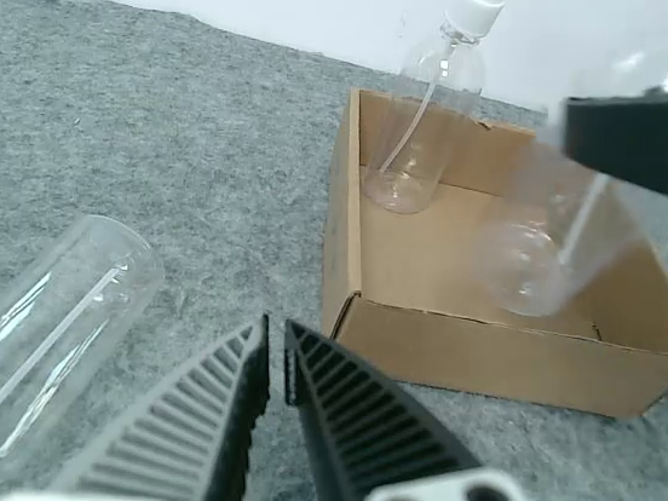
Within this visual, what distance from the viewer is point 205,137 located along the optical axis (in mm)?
335

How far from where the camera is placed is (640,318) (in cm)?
26.5

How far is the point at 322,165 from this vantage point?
344 millimetres

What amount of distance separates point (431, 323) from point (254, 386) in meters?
0.114

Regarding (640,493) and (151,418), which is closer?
(151,418)

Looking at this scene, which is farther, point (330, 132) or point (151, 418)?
point (330, 132)

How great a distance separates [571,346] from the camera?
21.9 cm

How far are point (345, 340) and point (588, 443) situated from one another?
12.2 cm

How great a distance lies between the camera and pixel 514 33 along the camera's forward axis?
43.5 cm

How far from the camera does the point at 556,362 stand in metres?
0.227

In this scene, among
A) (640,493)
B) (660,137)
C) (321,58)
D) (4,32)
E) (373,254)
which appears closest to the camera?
(660,137)

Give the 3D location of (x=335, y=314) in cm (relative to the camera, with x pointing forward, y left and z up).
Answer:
(22.2, -0.1, -2.6)

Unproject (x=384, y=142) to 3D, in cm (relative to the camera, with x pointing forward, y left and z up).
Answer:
(30.8, -2.8, 6.1)

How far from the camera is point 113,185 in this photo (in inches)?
11.37

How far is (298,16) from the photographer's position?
16.98 inches

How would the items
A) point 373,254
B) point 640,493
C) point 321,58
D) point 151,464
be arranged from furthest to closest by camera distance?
point 321,58 → point 373,254 → point 640,493 → point 151,464

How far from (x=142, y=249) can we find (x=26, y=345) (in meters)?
0.067

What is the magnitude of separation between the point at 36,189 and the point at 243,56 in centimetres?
20.0

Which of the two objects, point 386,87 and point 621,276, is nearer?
point 621,276

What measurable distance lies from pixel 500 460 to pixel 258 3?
1.200 feet

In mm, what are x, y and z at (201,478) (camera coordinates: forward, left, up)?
(79, 19, -33)

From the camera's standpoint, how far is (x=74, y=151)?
0.984 ft

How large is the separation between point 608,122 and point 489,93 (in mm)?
375
